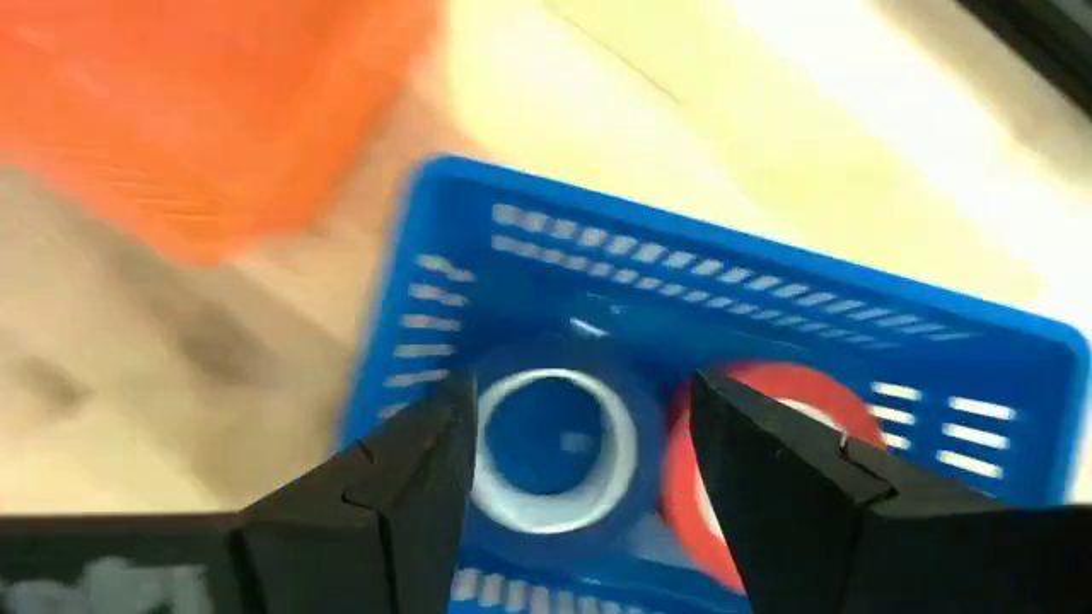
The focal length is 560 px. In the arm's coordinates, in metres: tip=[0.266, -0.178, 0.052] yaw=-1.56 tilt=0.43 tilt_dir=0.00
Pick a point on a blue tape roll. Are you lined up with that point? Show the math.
Blue tape roll: at (555, 447)
Where the gripper would land: (581, 385)
Error right in the image ≈ -0.007 m
Error up in the image ≈ -0.020 m
Image right, in the arm's axes = (cos(yaw), sin(yaw)) = (cos(-1.56), sin(-1.56)) = (0.011, -1.000)
Image up, in the arm's axes = (-sin(yaw), cos(yaw)) = (1.000, 0.011)
Move = error right × image right + error up × image up = -0.007 × (0.011, -1.000) + (-0.020) × (1.000, 0.011) = (-0.020, 0.007) m
New position = tip + move = (0.266, -0.178) + (-0.020, 0.007) = (0.246, -0.171) m
Distance to move = √((-0.020)² + 0.007²) = 0.021 m
Lined up (within 0.02 m)? 0.021 ≥ 0.02, so no
